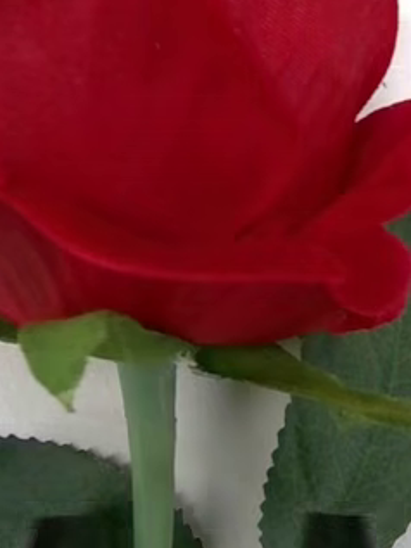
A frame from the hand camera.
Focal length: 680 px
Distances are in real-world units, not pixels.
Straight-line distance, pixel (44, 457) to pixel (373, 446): 2 in.
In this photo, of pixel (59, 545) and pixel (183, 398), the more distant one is pixel (183, 398).
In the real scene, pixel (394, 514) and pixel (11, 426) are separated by 3 in, point to point.
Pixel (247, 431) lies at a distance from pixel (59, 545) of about 2 in.
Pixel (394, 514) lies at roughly 5 in from the camera.
